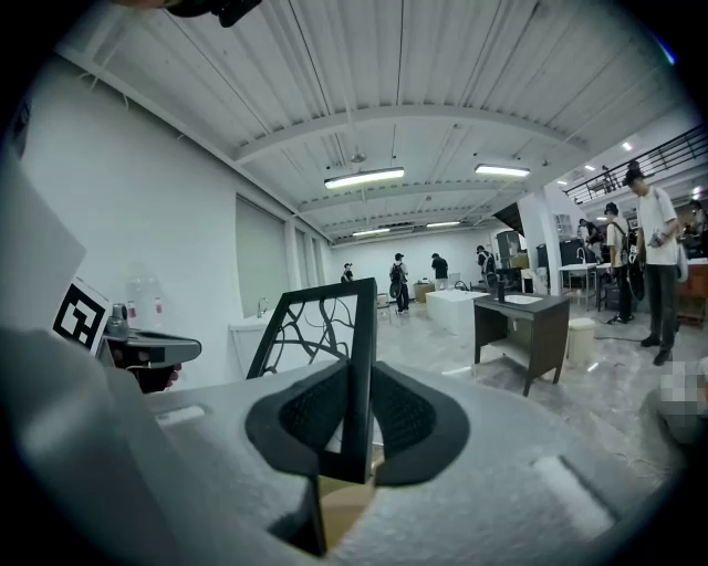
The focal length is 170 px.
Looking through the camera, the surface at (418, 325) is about 329.7 centimeters away.
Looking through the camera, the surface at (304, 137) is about 144.4 centimeters away.
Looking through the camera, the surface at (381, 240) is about 505.2 centimeters away.
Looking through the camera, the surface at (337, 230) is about 469.6 centimeters away.
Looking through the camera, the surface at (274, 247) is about 292.6 centimeters away.
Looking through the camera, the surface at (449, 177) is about 285.2 centimeters away.
